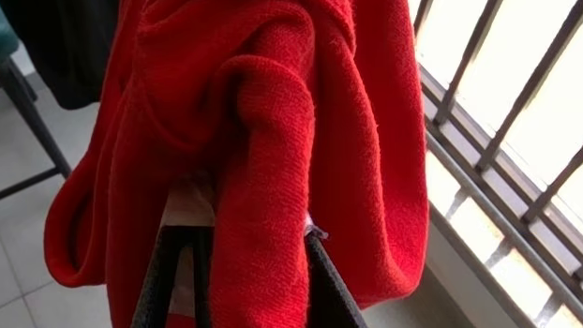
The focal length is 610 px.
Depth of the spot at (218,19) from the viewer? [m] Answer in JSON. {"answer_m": 0.114}
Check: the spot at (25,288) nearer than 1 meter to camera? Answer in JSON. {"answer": false}
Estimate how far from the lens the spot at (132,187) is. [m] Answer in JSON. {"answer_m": 0.123}
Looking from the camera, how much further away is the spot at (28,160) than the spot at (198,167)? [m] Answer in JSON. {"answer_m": 1.421}
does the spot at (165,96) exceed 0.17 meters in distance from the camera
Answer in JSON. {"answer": false}
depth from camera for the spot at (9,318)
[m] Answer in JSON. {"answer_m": 1.334}
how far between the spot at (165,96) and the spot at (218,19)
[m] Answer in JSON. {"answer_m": 0.018}
